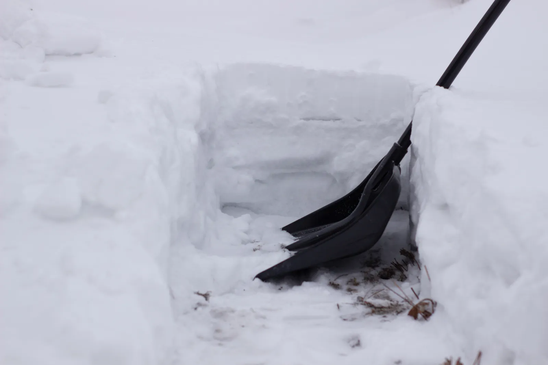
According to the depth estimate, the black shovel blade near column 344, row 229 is 1167 mm from the camera.
